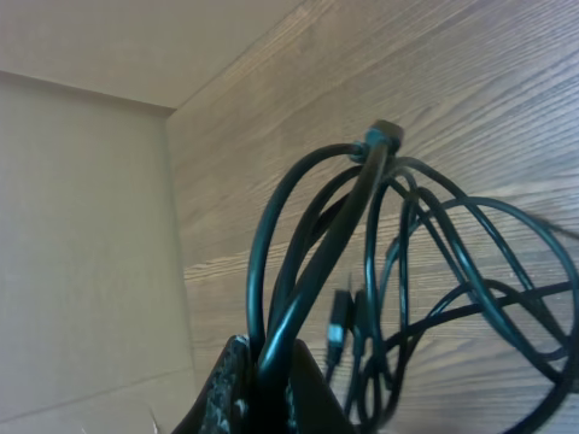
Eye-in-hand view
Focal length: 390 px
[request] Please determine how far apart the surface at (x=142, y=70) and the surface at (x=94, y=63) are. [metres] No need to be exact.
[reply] 0.09 m
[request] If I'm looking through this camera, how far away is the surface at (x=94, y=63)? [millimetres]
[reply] 728 mm
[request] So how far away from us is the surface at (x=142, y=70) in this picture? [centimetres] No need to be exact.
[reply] 77 cm
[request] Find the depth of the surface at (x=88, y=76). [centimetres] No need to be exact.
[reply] 77 cm
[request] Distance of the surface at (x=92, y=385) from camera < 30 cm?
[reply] No
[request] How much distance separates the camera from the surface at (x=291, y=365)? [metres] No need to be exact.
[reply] 0.08 m
